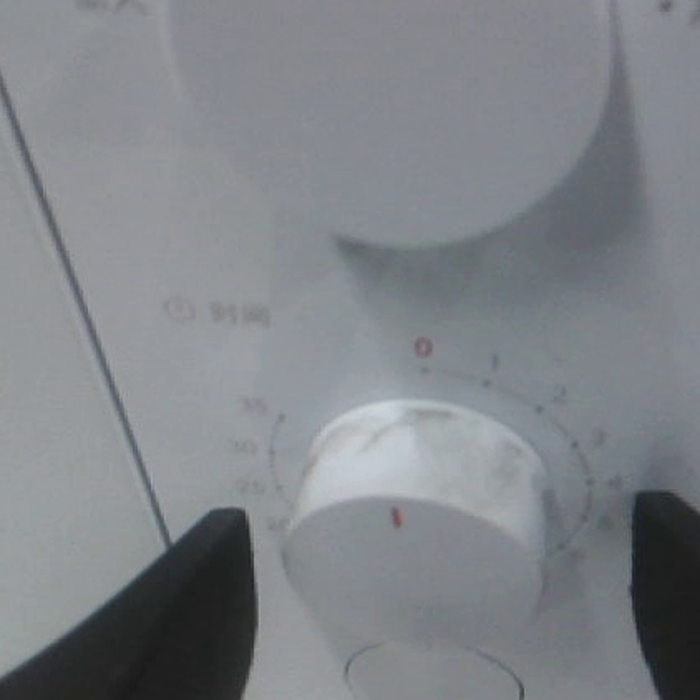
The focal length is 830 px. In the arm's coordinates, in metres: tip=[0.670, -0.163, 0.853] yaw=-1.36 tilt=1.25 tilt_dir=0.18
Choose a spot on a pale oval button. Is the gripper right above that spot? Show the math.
Pale oval button: at (435, 685)
Spot straight below the gripper: (437, 556)
Gap right in the picture: about 0.005 m
Gap up in the picture: about 0.009 m (measured in the arm's xy plane; from this camera angle, the point appears below the landing spot)
Picture right, in the arm's axes = (cos(yaw), sin(yaw)) = (cos(-1.36), sin(-1.36)) = (0.209, -0.978)
Picture up, in the arm's axes = (-sin(yaw), cos(yaw)) = (0.978, 0.209)
Move = gap right * picture right + gap up * picture up = 0.005 * (0.209, -0.978) + 0.009 * (0.978, 0.209) = (0.010, -0.003) m
Goal = tip + move = (0.670, -0.163) + (0.010, -0.003) = (0.680, -0.166) m
Distance to move = sqrt(0.010^2 + (-0.003)^2) = 0.010 m
Lined up (within 0.02 m)? 0.010 < 0.02, so yes
